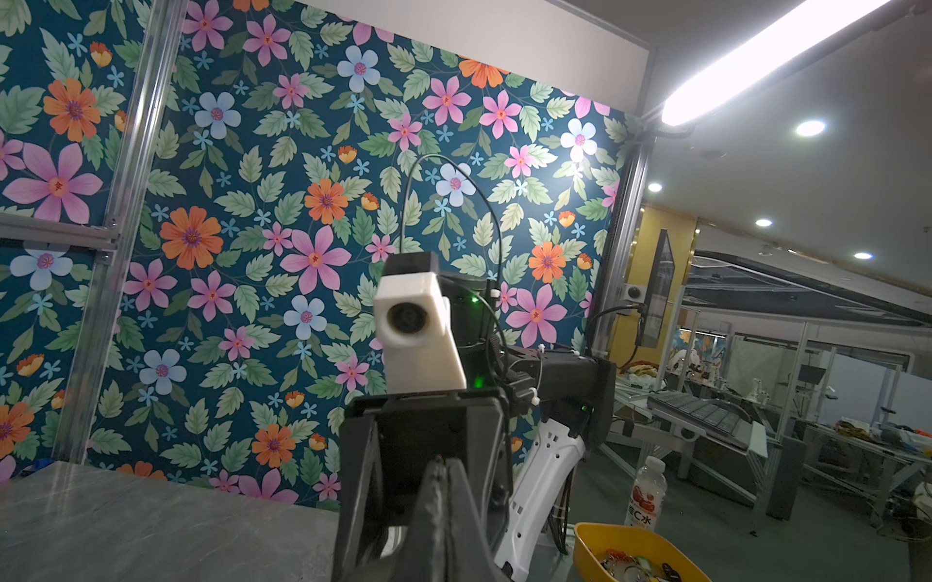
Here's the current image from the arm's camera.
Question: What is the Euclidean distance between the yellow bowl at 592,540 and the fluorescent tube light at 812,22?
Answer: Just about 88.9 cm.

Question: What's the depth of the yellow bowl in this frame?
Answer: Maybe 69.8 cm.

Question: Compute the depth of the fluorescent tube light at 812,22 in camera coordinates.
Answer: The camera is 43.3 cm from the fluorescent tube light at 812,22.

